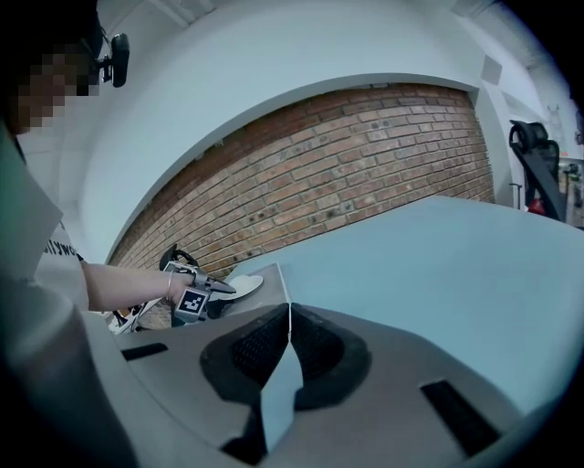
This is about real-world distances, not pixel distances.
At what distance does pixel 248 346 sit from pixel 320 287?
288 mm

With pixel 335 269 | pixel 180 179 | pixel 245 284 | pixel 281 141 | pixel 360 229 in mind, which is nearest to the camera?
pixel 335 269

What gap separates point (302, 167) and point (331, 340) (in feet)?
2.290

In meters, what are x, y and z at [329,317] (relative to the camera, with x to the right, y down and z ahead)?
(0.026, 0.056, 0.083)

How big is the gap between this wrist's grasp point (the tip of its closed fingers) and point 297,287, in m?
0.275

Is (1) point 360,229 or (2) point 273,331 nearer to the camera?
(2) point 273,331

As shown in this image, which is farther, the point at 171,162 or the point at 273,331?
the point at 171,162

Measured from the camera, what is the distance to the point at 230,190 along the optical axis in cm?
71.4

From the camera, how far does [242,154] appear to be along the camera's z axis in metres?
0.653

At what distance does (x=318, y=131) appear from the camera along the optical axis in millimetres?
583

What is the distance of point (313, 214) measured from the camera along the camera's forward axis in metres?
0.697

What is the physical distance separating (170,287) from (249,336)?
0.294 meters

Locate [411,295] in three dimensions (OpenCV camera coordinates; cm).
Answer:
(20.8, 10.6, 18.3)

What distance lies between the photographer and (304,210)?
698 mm

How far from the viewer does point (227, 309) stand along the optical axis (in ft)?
1.133

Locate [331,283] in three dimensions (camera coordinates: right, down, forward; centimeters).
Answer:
(9.8, 12.1, 32.0)

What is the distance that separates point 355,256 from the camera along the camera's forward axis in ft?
1.276

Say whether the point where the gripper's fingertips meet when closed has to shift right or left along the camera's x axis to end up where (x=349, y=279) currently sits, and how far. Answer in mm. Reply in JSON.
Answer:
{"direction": "right", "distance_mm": 147}

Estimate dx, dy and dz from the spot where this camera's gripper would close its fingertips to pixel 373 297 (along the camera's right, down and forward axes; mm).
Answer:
(162, 66, 118)

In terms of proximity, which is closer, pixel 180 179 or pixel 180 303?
pixel 180 303

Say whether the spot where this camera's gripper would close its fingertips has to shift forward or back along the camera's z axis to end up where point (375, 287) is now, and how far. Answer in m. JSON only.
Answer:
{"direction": "forward", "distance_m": 0.138}

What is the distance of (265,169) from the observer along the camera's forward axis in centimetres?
66.3

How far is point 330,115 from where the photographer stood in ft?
1.808

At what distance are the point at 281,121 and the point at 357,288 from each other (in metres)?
0.784

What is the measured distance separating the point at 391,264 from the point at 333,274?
0.149 meters

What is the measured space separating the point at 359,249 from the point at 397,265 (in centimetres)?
14.8

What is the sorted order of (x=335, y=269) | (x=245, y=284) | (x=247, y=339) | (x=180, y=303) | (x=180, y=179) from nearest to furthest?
1. (x=247, y=339)
2. (x=180, y=303)
3. (x=335, y=269)
4. (x=245, y=284)
5. (x=180, y=179)
